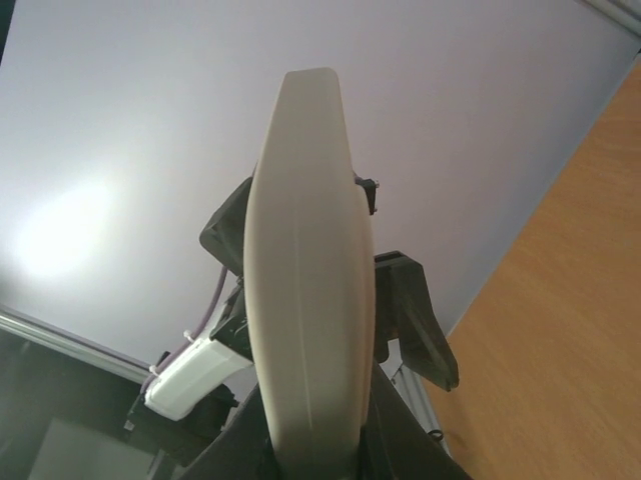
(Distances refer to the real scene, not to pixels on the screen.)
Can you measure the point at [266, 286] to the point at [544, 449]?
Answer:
approx. 55.1cm
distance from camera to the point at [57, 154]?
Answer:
approx. 71.0cm
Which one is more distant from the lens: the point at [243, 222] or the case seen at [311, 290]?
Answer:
the point at [243, 222]
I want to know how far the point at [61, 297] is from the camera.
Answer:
approx. 80.0cm
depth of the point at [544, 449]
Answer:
approx. 46.2cm
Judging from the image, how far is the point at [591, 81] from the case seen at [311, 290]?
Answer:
approx. 82.9cm
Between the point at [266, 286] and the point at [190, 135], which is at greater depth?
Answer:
the point at [190, 135]
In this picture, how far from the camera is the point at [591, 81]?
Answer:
approx. 67.3cm
